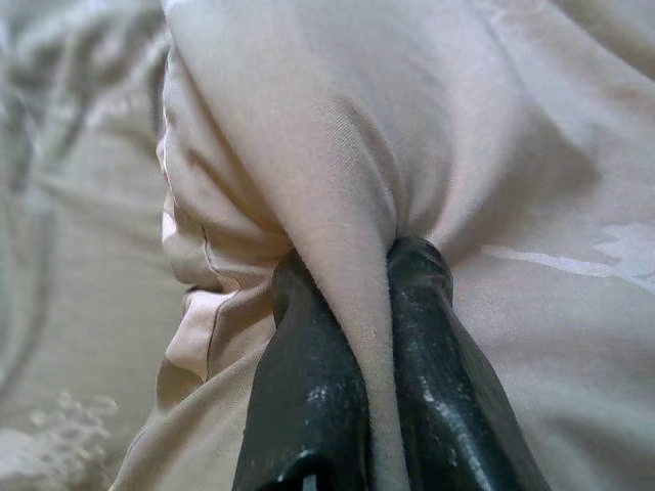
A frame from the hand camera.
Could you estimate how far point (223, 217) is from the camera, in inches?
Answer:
Roughly 4.2in from the viewpoint.
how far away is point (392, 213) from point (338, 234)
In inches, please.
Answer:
Roughly 0.7in in a straight line.
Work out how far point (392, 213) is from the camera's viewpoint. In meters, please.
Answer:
I'd say 0.080m.
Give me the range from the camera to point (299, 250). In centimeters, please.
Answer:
About 7.1cm from the camera.
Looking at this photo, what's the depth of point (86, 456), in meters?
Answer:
The depth is 0.228m.
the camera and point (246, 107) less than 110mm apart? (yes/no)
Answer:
Yes.
